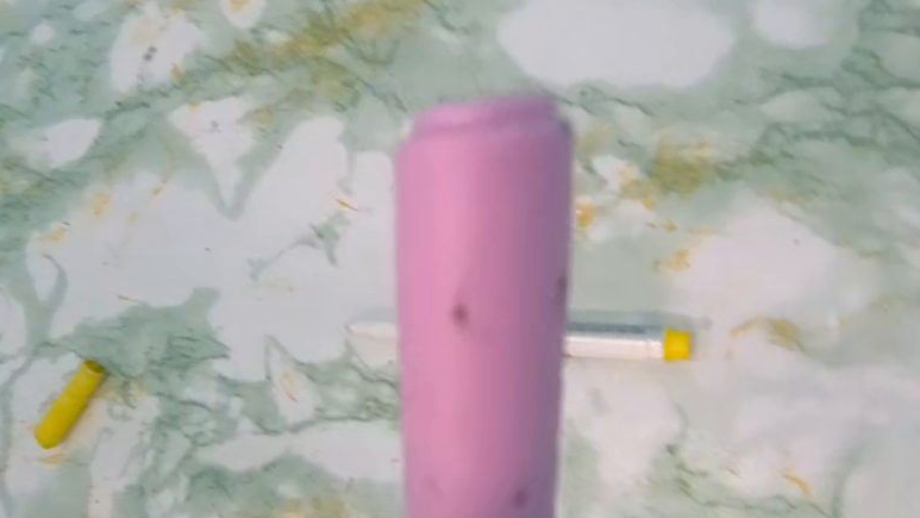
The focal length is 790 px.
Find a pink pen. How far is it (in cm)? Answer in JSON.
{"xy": [486, 153], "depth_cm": 5.3}
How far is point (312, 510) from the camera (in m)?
0.31
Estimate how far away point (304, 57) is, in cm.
34.4
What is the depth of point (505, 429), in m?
0.06
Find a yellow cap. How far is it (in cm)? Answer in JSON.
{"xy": [89, 376], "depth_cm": 35.9}
